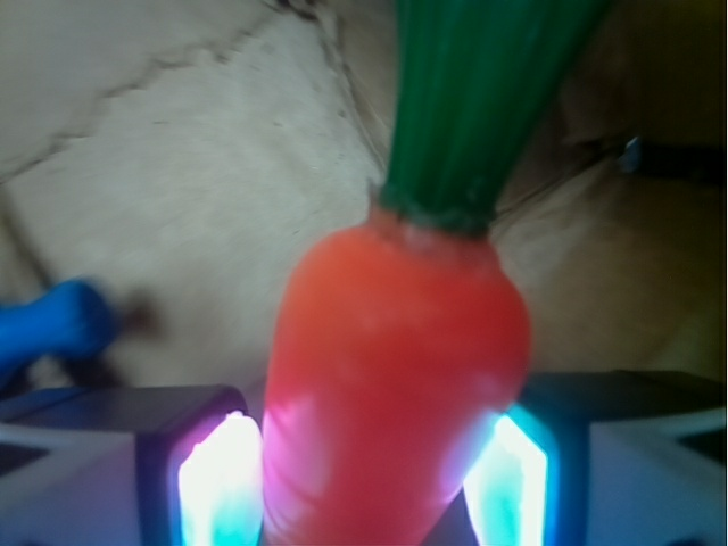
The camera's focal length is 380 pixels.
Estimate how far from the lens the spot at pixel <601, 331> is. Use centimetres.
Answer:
Approx. 12.1 centimetres
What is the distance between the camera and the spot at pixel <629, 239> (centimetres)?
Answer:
Approx. 11.9 centimetres
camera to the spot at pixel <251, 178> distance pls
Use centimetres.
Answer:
Approx. 10.7 centimetres
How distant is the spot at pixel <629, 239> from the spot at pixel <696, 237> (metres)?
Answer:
Approx. 0.028 metres
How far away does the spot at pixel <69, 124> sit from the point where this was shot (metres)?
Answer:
Approx. 0.100 metres
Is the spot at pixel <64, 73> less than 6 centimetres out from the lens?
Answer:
No
